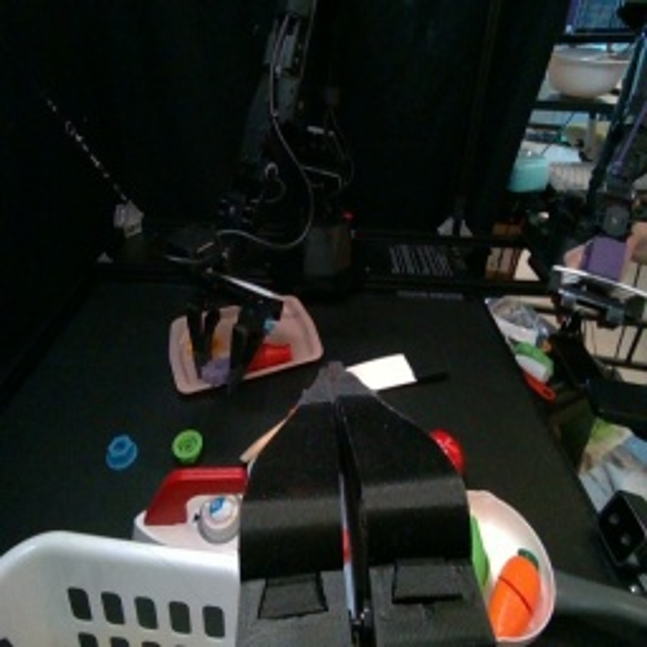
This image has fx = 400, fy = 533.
Input: What is the distance between the surface at [269, 362] and the surface at [248, 216], measured point to point, in m?
Output: 0.16
Input: How far is the surface at [135, 170] from the surface at [132, 24], in m?
Output: 0.21
Input: Between the surface at [211, 478] and the surface at [269, 362], what's closest to the camera?
Output: surface at [211, 478]
Input: How far away does the surface at [248, 216] sit from the point where this was shot, in m?
Output: 0.50
Input: Which is the more distant of the surface at [132, 24] and the surface at [135, 170]?
Output: surface at [135, 170]
Input: How far from the camera would you say the surface at [175, 610] is, in m?
Output: 0.27
Input: Where along the depth axis is the surface at [241, 56], counting from the camera, in m?
Output: 0.75
